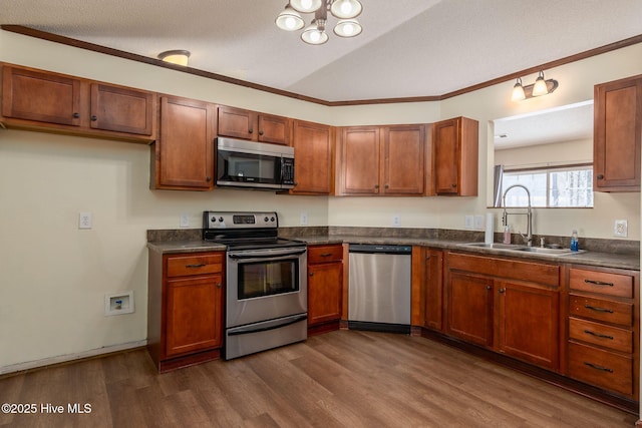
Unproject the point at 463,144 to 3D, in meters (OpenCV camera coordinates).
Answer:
(1.35, -0.65, 3.34)

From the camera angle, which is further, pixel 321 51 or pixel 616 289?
pixel 321 51

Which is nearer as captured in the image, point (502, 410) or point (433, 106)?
point (502, 410)

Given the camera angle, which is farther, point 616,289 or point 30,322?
point 30,322

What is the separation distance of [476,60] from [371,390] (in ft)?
8.79

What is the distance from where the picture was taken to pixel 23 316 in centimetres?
254

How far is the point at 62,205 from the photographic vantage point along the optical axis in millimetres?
2658

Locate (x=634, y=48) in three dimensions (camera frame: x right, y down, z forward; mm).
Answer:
(2216, -1170, 2502)

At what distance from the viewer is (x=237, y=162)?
311 cm

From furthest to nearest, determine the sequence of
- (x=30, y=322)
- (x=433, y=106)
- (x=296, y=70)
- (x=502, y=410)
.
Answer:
(x=433, y=106)
(x=296, y=70)
(x=30, y=322)
(x=502, y=410)

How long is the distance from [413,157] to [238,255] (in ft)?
6.70

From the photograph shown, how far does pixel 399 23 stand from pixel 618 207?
207 cm

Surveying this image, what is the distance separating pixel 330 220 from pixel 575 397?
8.67 ft

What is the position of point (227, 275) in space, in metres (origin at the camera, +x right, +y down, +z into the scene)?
(-0.73, 0.48, 2.77)

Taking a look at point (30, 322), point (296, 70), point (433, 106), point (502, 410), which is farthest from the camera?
point (433, 106)

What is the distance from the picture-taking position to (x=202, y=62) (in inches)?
120

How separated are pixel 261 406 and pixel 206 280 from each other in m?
1.02

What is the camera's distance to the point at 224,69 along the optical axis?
3.19m

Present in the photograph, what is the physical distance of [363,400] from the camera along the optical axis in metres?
2.21

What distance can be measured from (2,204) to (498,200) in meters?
5.21

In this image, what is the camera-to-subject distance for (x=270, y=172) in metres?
3.32

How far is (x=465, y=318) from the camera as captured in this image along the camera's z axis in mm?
2963

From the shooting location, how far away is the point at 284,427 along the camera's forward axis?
1923 millimetres
